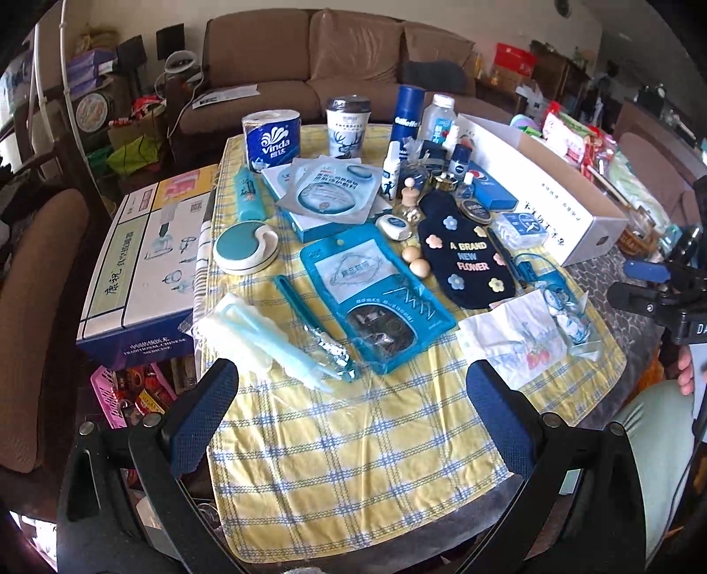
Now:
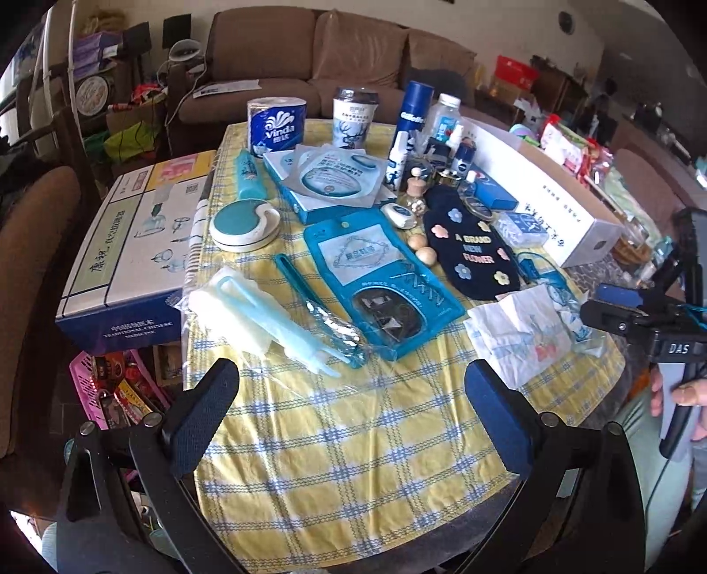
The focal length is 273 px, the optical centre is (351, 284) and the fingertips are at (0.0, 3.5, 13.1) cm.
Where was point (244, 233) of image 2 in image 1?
[245, 258]
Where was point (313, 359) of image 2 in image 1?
[309, 377]
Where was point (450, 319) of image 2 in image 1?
[441, 331]
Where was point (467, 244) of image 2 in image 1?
[462, 252]
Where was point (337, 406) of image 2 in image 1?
[333, 417]
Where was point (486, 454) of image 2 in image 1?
[472, 459]
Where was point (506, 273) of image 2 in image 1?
[501, 279]
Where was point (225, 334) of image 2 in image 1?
[232, 356]
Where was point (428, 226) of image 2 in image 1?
[422, 237]
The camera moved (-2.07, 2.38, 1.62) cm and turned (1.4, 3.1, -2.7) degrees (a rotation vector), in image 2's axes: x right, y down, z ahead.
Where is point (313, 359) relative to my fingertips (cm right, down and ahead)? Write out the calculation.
In image 1: (309, 377)
Lens distortion: too large to triangulate
Estimated depth ≈ 17.9 cm
Right of the camera ≈ -2.6 cm
Down from the camera ≈ 5.1 cm
From the fingertips = (right, down, depth) - fingertips = (-2.6, 5.1, 17.9) - (0.0, 3.5, 13.1) = (-2.6, 1.6, 4.8) cm
Between the fingers? no
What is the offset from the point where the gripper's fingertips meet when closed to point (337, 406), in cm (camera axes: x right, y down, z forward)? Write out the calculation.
In image 1: (333, 417)
Lens distortion: small
With the camera's turn undone = (333, 417) rotated by (-1.4, -3.1, 2.7) degrees = (311, 425)
Shift in x = 311 - 337 = -26 px
Pixels from centre = 311 - 351 = -40 px
Depth = (focal length · move right - pixels from centre · move ahead) / shift = (273 · (-2.07) - (-40) · 1.62) / (-26) = (-565.11 - (-64.8)) / (-26) = -500.31 / (-26) = 19.2 cm
Right of the camera ≈ -1.1 cm
Down from the camera ≈ 9.2 cm
From the fingertips = (right, down, depth) - fingertips = (-1.1, 9.2, 19.2) - (0.0, 3.5, 13.1) = (-1.1, 5.7, 6.1) cm
Between the fingers? no
